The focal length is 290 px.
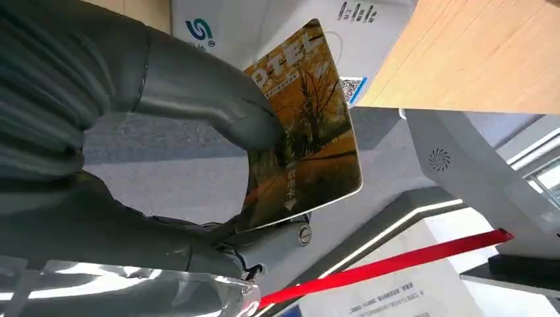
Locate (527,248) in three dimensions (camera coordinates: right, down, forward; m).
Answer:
(0.779, 0.278, 0.892)

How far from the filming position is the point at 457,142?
42.10 inches

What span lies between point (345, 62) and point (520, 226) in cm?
107.2

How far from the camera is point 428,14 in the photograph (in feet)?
0.636

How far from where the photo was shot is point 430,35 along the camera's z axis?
211 mm

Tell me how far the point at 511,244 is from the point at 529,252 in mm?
48

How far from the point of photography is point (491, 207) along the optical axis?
967mm

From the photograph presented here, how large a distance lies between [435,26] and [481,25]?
0.164 feet

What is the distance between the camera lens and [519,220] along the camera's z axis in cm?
90.0

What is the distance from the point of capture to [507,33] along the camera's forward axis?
24.3 cm

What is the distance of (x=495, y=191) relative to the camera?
949 mm

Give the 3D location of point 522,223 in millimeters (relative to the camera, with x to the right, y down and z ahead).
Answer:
(766, 199, 896)

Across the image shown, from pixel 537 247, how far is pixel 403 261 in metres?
0.434

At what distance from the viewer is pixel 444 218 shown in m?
2.689
